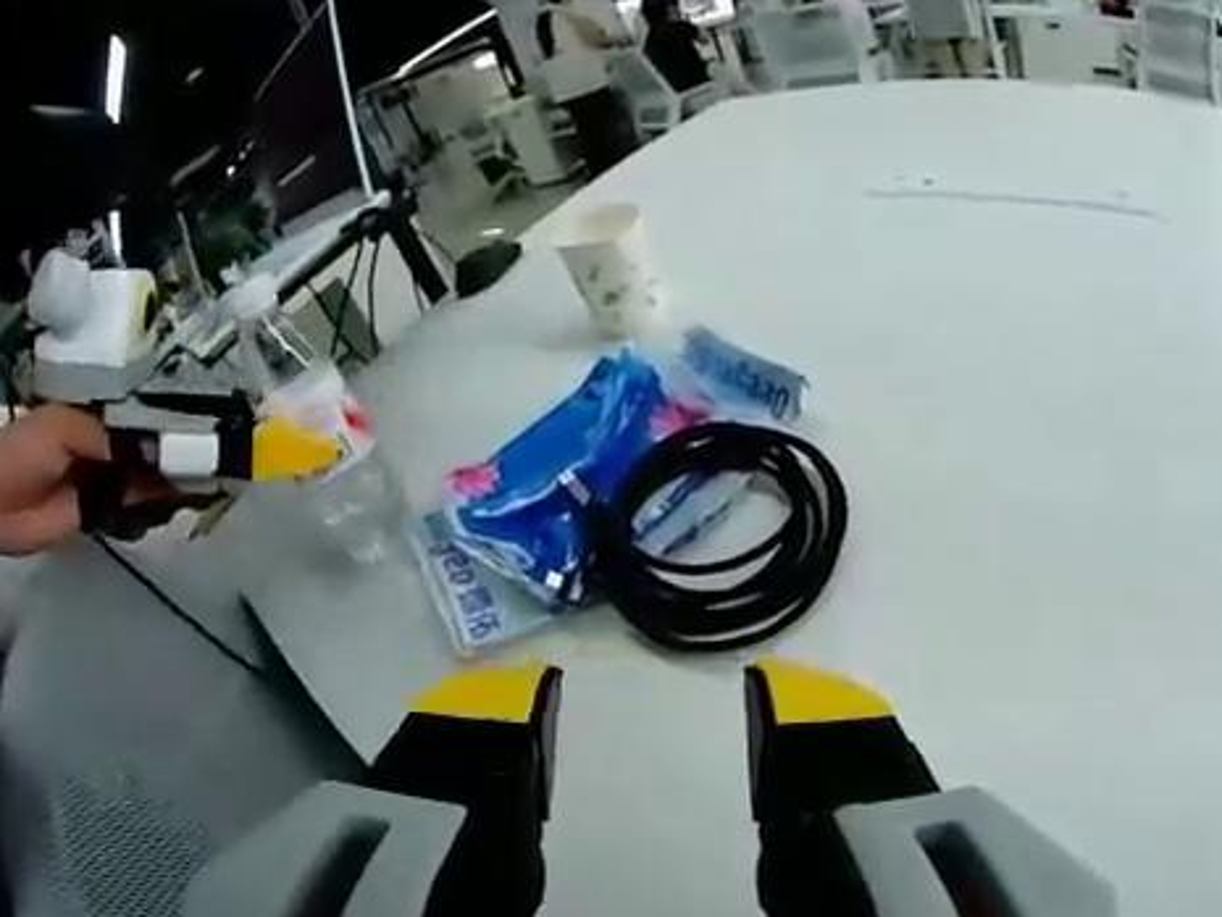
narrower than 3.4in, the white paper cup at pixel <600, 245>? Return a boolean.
true

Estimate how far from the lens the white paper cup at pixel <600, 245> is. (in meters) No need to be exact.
About 0.35m.

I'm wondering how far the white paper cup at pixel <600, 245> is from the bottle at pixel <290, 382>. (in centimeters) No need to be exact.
Just about 21cm.

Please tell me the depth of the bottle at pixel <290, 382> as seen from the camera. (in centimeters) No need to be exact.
Around 24cm.

